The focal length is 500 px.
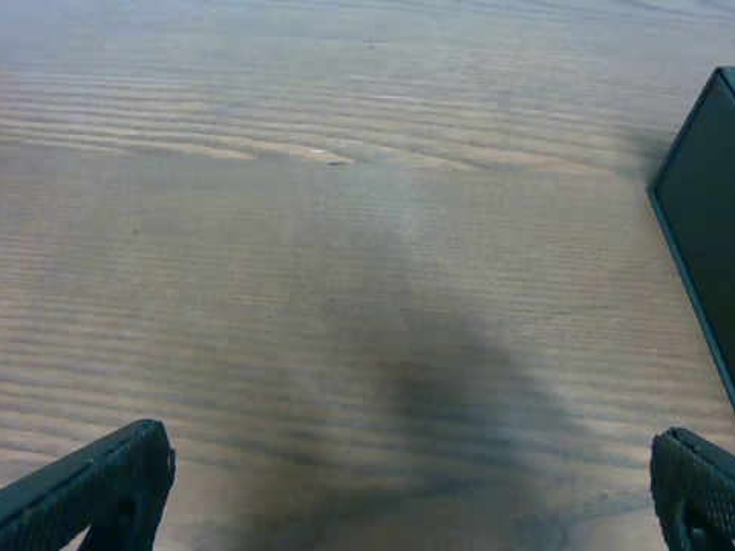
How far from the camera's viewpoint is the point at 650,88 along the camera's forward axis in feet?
1.120

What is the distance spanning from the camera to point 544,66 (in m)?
0.360

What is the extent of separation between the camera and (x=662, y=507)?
8.7 cm

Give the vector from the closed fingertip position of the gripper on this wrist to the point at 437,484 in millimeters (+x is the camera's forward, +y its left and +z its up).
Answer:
(95, -19, -47)

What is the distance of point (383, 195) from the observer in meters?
0.284

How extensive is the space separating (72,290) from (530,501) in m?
0.229

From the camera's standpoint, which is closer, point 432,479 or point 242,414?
point 432,479

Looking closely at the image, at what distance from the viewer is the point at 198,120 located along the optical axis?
32.9cm

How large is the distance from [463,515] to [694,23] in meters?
0.445

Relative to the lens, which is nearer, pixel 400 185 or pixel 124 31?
pixel 400 185

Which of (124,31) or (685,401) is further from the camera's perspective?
(124,31)

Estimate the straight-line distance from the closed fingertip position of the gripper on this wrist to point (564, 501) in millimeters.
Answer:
122

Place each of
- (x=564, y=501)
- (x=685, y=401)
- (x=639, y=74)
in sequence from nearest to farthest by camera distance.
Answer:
(x=564, y=501) < (x=685, y=401) < (x=639, y=74)

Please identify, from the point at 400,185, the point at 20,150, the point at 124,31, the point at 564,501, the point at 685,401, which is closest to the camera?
the point at 564,501

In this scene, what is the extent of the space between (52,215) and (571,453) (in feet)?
0.941

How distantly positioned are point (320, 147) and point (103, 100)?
155 millimetres

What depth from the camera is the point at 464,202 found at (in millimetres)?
278

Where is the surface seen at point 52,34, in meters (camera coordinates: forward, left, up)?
(0.398, 0.236, 0.183)

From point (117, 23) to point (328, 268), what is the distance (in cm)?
30.2

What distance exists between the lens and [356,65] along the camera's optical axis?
14.35 inches

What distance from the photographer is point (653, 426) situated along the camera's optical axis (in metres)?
0.197

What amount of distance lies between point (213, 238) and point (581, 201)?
0.670 ft

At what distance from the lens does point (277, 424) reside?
20.7 centimetres

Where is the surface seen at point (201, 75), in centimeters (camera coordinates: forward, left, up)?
(36.1, 11.6, 14.0)

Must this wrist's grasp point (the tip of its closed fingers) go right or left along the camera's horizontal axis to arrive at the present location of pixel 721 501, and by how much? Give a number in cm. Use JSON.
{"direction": "right", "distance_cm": 4.5}

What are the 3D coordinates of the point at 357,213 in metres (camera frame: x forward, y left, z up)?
(0.276, 0.005, 0.034)

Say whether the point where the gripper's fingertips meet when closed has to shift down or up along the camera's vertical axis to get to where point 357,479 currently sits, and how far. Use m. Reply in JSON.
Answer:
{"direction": "down", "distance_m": 0.045}
